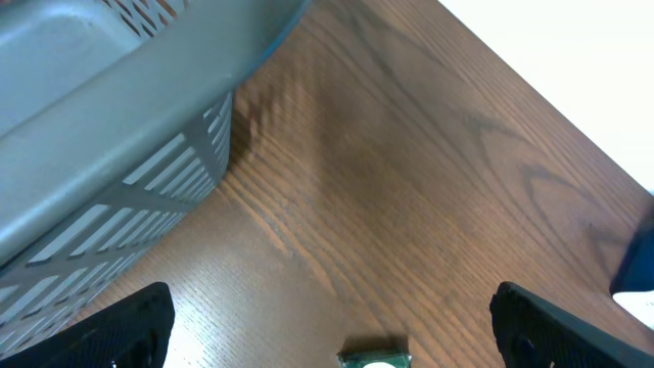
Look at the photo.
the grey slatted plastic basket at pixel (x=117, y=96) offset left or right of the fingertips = Left 5 centimeters.
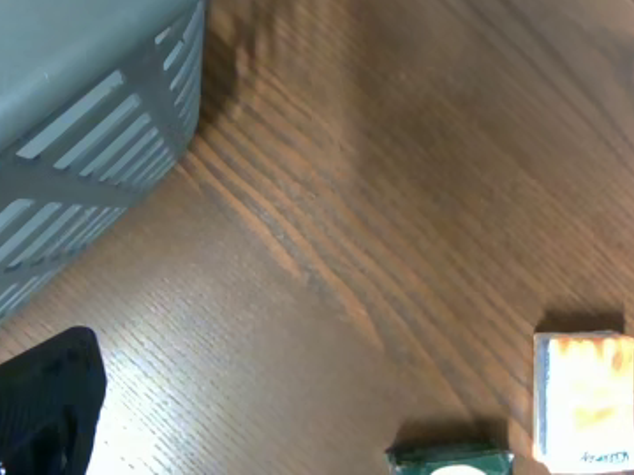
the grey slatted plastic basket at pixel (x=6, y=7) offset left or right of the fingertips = Left 5 centimeters.
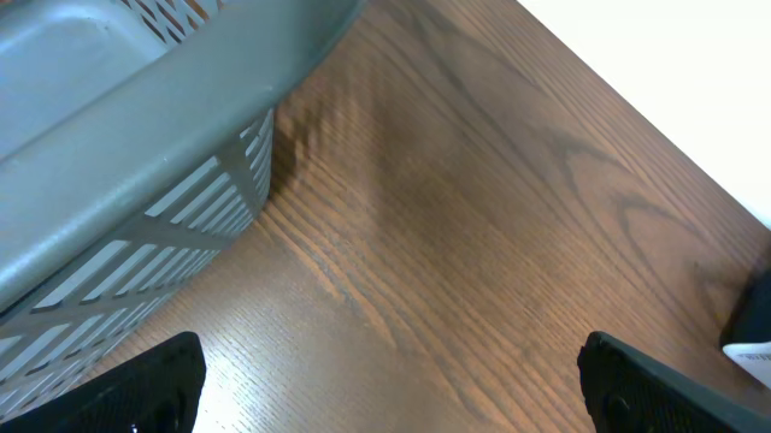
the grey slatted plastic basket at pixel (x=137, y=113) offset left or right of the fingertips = Left 5 centimeters.
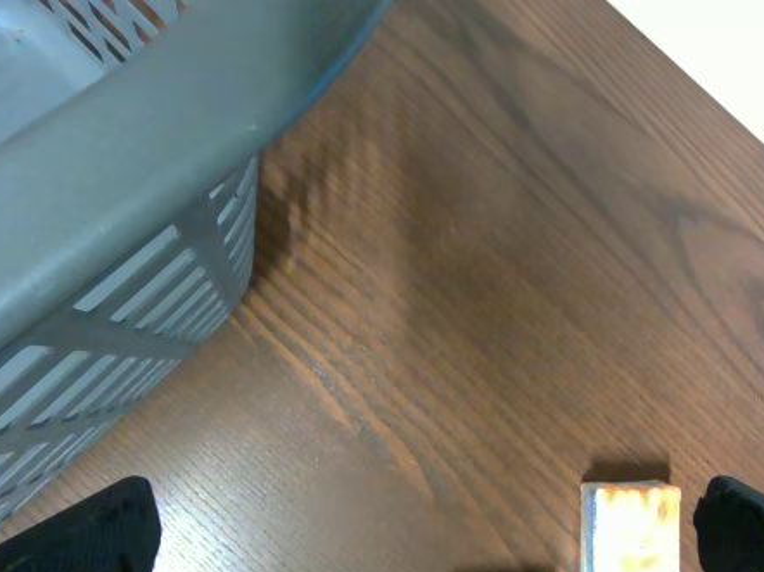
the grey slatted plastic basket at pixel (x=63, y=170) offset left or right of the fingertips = Left 5 centimeters.
